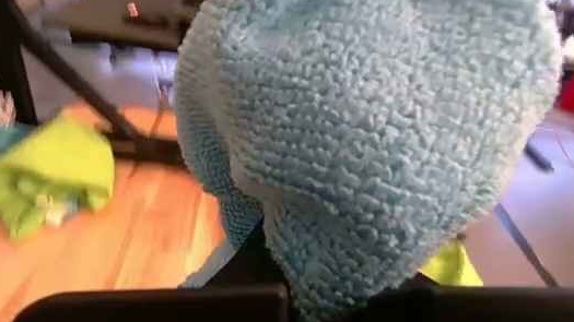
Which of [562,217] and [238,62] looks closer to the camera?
[238,62]

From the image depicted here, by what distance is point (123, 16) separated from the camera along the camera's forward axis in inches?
39.88

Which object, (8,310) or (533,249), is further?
(533,249)

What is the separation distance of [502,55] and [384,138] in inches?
1.08

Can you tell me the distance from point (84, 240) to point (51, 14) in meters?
0.76

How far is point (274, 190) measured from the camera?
0.218ft

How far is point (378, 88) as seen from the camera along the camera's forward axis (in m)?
0.06

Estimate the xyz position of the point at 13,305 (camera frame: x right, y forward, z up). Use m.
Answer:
(-0.329, 0.409, -0.174)

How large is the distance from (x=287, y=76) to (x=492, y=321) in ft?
0.15

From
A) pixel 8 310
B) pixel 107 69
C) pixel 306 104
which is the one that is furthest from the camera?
pixel 107 69

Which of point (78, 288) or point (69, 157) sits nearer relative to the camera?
point (78, 288)

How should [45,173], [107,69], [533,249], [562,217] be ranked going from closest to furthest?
[45,173] → [533,249] → [562,217] → [107,69]

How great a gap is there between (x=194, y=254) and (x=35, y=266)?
0.21 m

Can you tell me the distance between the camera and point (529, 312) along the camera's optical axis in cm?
3.7

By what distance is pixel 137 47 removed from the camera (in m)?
0.96

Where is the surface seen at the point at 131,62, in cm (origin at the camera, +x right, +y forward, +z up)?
(-124.8, 276.5, 79.0)

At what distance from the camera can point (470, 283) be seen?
1.801 ft

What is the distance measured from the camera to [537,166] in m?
2.82

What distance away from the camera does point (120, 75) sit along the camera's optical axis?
257.2 cm

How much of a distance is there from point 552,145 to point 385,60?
3.84 m

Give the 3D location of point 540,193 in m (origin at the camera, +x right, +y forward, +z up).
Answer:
(1.747, 2.508, -0.226)

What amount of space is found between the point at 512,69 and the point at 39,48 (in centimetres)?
62.1

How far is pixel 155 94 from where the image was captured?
245.3 centimetres
